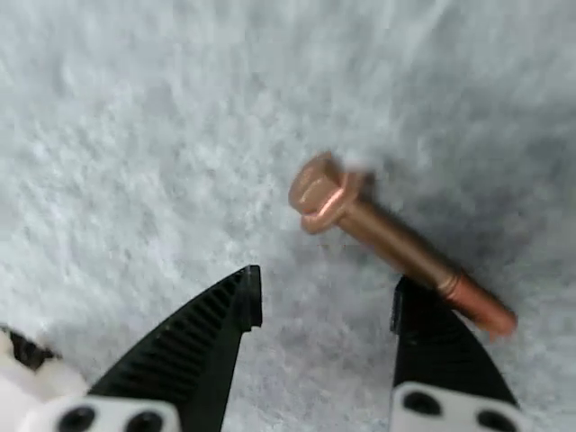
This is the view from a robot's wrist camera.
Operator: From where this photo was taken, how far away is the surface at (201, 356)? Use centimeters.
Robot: 9.3 cm.
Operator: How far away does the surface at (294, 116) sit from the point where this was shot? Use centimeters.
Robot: 10.1 cm.
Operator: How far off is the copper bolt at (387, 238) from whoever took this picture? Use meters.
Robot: 0.107 m.
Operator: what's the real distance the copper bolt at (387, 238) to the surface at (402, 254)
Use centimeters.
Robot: 0.6 cm.
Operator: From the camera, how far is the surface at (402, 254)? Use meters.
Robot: 0.109 m.
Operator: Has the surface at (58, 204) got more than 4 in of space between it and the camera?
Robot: Yes.
